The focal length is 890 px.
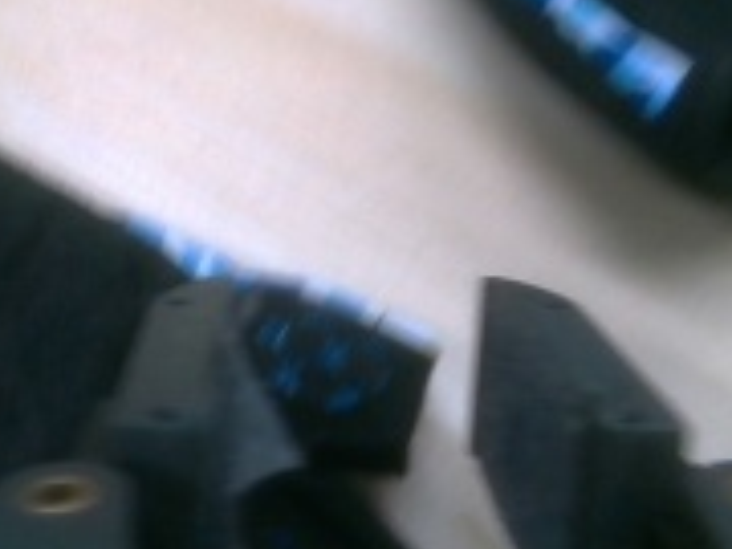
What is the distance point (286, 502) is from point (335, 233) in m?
0.056

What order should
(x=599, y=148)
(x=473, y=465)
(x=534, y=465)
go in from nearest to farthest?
1. (x=534, y=465)
2. (x=473, y=465)
3. (x=599, y=148)

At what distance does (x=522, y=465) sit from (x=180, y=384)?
34 mm

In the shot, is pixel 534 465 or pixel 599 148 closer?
pixel 534 465

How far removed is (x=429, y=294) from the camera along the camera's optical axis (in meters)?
0.138

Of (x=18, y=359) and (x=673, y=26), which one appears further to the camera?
(x=673, y=26)

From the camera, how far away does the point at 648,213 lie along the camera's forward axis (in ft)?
0.473

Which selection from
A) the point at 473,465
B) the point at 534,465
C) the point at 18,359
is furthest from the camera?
the point at 473,465

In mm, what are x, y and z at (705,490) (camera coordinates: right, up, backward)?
(26, -17, -71)

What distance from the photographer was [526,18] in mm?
141

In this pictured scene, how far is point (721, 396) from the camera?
13.0cm

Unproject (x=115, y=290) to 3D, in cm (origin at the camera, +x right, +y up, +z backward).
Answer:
(-3.3, -0.2, -11.2)

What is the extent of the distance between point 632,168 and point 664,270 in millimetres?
19

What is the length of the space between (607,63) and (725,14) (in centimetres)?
2.5

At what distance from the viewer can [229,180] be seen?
0.149 meters

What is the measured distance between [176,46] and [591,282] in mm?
86

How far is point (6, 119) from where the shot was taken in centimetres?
15.6

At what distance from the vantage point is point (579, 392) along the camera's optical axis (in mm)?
78

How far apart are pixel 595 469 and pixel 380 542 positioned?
0.049m

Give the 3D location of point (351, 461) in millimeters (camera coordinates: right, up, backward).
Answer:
(-2, -25, -118)

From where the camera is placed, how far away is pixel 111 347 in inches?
4.19

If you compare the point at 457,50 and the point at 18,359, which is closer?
the point at 18,359

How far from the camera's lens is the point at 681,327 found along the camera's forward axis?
0.442ft
